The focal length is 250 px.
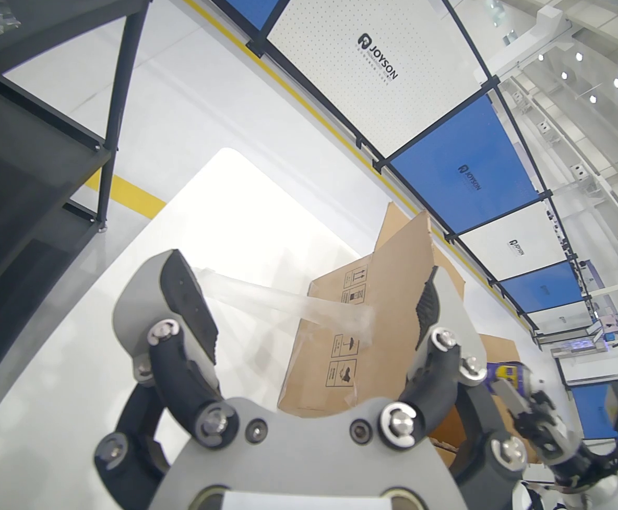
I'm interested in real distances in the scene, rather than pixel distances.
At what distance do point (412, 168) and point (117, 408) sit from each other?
109.37 inches

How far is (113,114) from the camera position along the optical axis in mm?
469

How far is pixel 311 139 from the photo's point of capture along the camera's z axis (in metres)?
1.936

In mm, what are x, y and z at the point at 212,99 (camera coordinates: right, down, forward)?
(-560, -898, 1407)

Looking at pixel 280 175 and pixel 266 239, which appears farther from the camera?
pixel 280 175

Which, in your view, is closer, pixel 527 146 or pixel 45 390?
pixel 45 390

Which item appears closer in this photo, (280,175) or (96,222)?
(96,222)

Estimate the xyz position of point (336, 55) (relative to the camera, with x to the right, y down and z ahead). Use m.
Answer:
(0.207, -1.502, 1.828)

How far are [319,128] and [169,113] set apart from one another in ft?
3.999

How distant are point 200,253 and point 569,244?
4200 millimetres

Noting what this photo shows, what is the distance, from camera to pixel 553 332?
4425 mm

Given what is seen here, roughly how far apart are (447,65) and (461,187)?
1218 mm

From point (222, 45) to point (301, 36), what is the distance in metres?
0.580

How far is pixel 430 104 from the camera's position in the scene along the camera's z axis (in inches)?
78.73

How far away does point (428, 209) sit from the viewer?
2893 mm

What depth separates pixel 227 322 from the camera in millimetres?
374

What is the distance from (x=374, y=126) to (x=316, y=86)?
610mm

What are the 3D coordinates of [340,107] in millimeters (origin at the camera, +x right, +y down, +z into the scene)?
(273, -1282, 2140)

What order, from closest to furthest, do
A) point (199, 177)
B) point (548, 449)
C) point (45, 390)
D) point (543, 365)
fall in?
point (45, 390) → point (548, 449) → point (199, 177) → point (543, 365)

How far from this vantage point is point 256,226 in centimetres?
47.7

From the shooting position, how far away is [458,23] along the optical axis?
1.541 metres

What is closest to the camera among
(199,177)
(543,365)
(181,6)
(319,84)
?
(199,177)

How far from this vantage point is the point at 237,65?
5.478 ft
